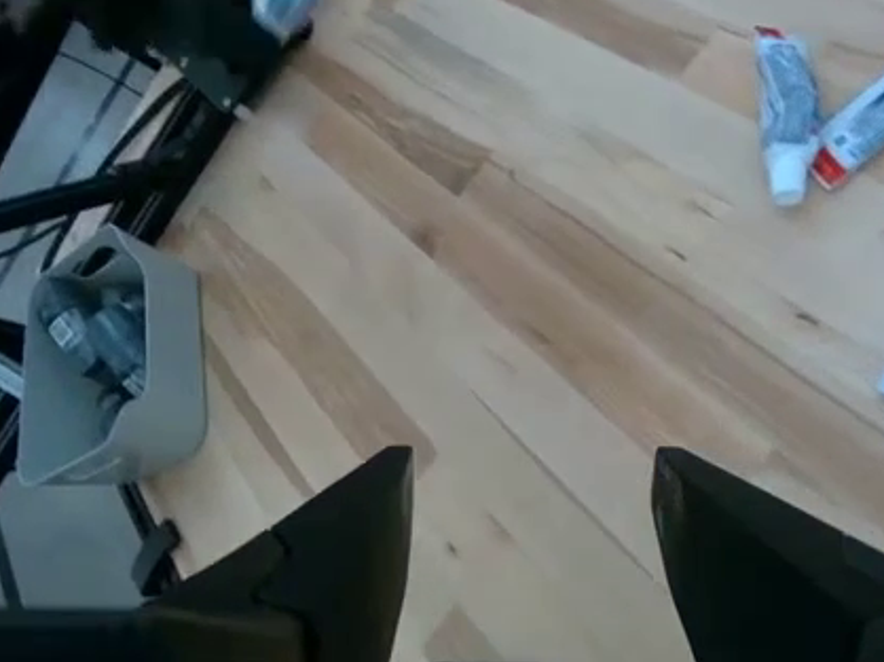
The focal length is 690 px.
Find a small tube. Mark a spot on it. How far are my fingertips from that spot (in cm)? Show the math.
Where the fingertips would meet: pixel (535, 474), depth ~ 10.9 cm
Small tube: pixel (789, 96), depth ~ 34.7 cm
Forward = object depth - fingertip depth = 34.7 - 10.9 = 23.8 cm
Right of the fingertips ~ 15.3 cm
Down from the fingertips ~ -15.1 cm
Total distance = sqrt(forward**2 + right**2 + down**2) = sqrt(23.8**2 + 15.3**2 + (-15.1)**2) = 32.1 cm
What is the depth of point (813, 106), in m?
0.342
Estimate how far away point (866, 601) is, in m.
0.061
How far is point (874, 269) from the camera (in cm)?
32.5
